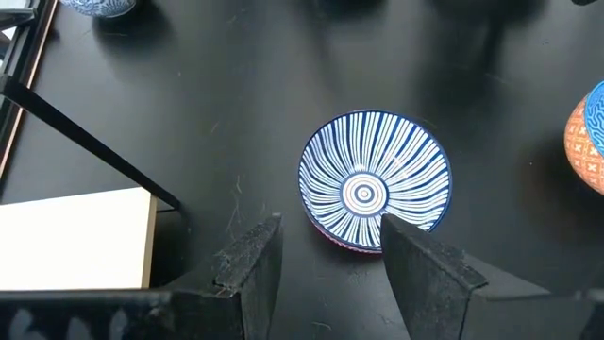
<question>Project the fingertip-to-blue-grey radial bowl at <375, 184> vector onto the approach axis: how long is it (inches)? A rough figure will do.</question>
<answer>About 7 in.</answer>
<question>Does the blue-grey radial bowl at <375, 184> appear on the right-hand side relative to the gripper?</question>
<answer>Yes.</answer>
